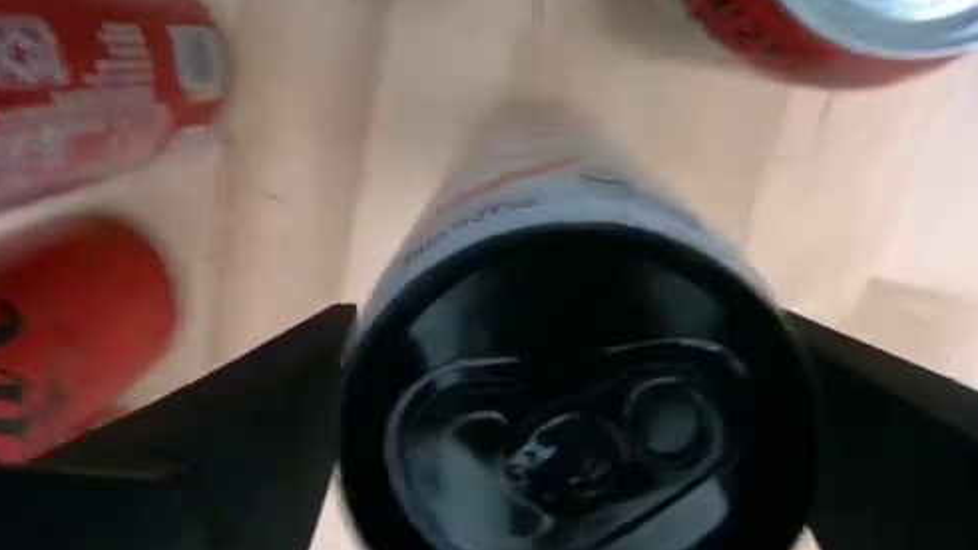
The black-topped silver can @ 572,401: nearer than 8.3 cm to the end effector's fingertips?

yes

